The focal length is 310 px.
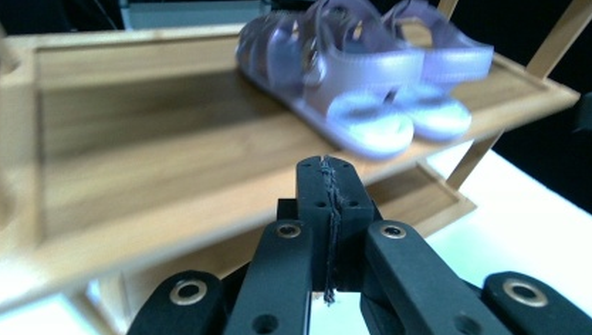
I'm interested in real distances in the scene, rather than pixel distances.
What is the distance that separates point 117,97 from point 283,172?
12.8 centimetres

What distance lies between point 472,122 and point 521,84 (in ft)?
0.441

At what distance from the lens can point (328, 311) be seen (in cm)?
30.7

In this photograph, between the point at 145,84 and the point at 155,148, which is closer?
the point at 155,148

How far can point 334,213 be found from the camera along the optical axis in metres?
0.079

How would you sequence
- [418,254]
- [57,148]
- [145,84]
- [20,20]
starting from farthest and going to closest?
[20,20] > [145,84] > [57,148] > [418,254]

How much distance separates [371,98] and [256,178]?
0.100 meters

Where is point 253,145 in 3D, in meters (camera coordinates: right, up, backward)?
(-0.026, 0.014, -0.190)

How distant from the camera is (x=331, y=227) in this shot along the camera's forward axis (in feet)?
0.261

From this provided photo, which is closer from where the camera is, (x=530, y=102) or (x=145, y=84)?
(x=145, y=84)

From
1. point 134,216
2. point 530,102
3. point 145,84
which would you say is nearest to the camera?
point 134,216

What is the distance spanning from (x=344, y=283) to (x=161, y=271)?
27.6 centimetres

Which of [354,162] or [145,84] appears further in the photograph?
[145,84]

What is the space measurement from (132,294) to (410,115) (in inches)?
11.37

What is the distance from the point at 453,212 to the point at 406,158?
10.68 inches

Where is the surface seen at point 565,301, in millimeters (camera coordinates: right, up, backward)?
(47, -23, -53)

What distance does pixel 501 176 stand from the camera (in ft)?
1.654

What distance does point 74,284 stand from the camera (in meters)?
0.118

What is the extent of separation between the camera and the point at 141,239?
0.131 metres

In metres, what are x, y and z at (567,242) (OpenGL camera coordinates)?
(0.374, -0.103, -0.422)

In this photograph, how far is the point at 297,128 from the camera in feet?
0.690

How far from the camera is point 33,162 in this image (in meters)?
0.150

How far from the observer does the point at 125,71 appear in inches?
9.06
